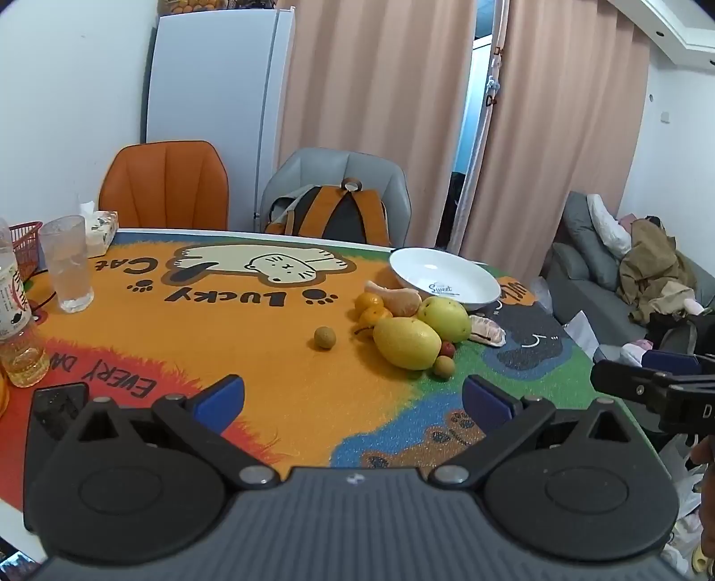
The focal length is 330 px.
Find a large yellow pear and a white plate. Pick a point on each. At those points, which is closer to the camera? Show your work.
Large yellow pear: at (405, 342), depth ≈ 36.8 cm
White plate: at (430, 271), depth ≈ 62.9 cm
Depths: 36.8 < 62.9
Closer to the camera: large yellow pear
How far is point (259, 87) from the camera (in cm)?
101.3
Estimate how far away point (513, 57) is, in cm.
133.6
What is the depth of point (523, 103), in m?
1.49
